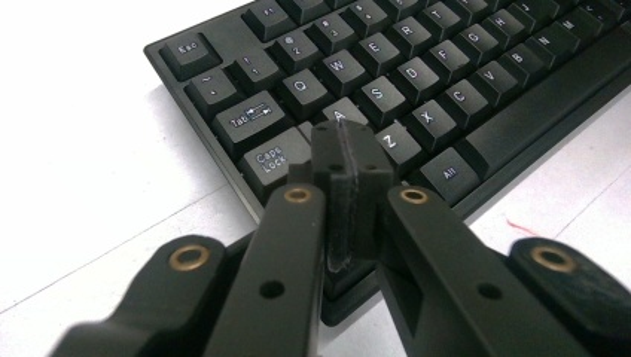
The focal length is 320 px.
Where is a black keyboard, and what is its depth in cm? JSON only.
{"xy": [472, 78], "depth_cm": 13.5}
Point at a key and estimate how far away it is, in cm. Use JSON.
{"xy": [255, 121], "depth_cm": 11.5}
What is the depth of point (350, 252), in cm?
8.5
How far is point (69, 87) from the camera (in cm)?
13.8
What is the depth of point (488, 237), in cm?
12.4
